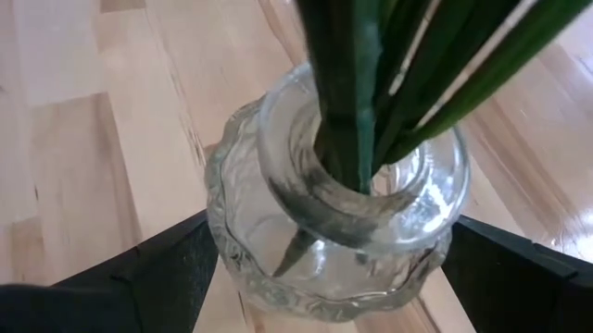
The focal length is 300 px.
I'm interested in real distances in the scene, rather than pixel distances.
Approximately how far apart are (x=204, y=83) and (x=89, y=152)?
8.1 centimetres

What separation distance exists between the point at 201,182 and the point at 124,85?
0.280 ft

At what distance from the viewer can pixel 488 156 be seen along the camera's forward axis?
219 millimetres

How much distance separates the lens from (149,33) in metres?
0.213

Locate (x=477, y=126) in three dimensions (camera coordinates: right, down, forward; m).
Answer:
(0.135, -0.031, 0.230)

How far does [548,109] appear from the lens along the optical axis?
0.826ft

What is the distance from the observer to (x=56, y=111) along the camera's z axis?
0.583 ft

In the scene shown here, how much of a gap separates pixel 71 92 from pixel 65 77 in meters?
0.013

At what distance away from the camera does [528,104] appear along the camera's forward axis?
0.250 m

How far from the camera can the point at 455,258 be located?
3.57 inches

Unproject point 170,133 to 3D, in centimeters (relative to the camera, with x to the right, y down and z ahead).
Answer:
(-8.2, -2.0, 18.4)

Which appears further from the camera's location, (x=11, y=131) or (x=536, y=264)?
(x=11, y=131)

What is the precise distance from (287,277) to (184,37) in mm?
202

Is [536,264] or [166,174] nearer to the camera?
[536,264]

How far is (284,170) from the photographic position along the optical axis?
72 mm

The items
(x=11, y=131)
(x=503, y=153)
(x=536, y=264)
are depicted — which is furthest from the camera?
(x=503, y=153)

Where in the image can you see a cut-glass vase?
(338, 232)

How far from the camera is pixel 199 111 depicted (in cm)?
19.4
